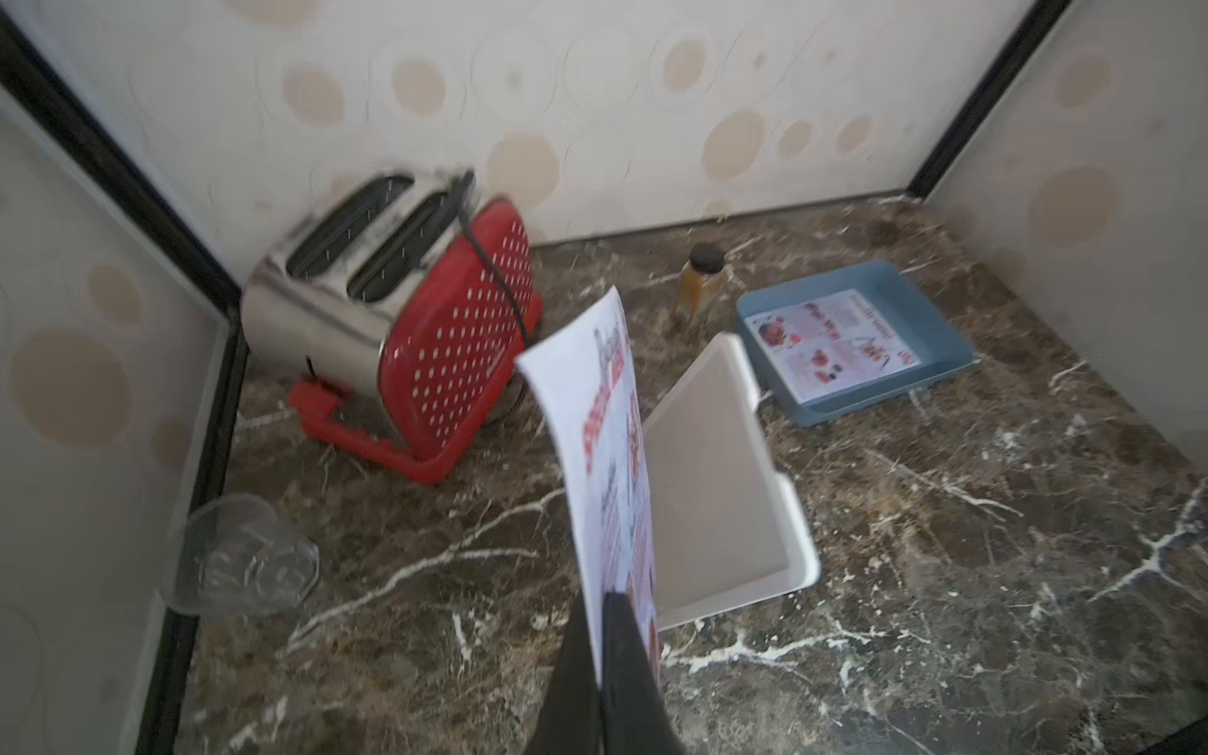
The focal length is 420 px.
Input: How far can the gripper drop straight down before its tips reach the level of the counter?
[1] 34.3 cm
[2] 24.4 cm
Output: [1]
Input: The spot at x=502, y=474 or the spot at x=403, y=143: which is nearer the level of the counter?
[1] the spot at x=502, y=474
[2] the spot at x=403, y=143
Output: [1]
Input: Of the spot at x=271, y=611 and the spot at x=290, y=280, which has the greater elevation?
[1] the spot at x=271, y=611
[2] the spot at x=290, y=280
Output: [2]
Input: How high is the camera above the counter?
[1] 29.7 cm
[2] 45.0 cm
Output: [2]
